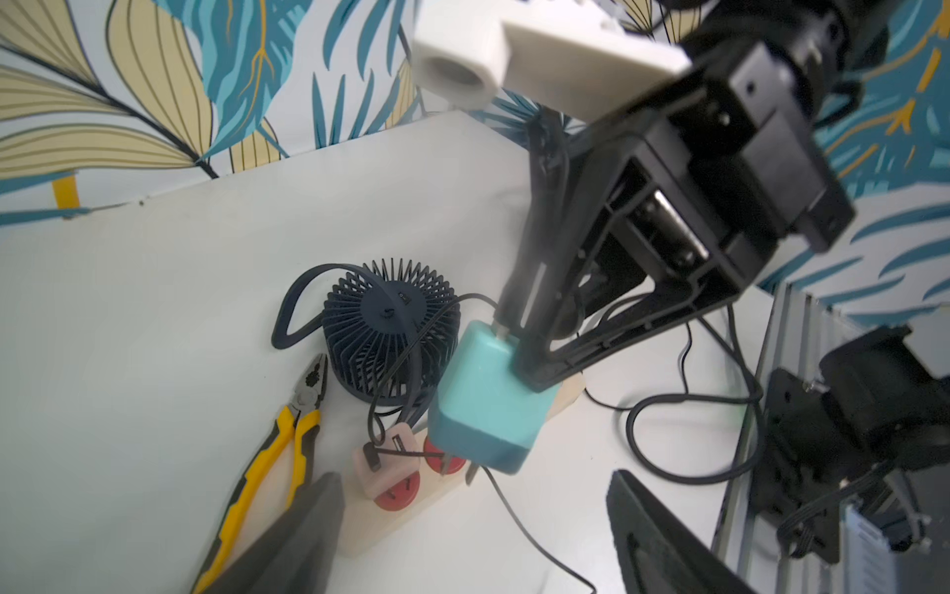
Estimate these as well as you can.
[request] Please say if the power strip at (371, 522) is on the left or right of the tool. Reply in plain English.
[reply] I'm going with left.
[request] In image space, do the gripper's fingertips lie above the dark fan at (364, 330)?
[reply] No.
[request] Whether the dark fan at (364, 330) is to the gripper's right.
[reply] No
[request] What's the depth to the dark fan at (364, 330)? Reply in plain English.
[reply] Looks like 29.4 centimeters.
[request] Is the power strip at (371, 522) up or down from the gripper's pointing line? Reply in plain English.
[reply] Go down.
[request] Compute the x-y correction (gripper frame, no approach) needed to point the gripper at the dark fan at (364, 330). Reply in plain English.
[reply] Move 9.7 centimeters left and 7.1 centimeters down.
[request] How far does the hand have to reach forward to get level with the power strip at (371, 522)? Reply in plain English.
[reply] Roughly 7.9 centimeters.
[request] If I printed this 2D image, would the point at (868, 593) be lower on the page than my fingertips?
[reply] Yes.
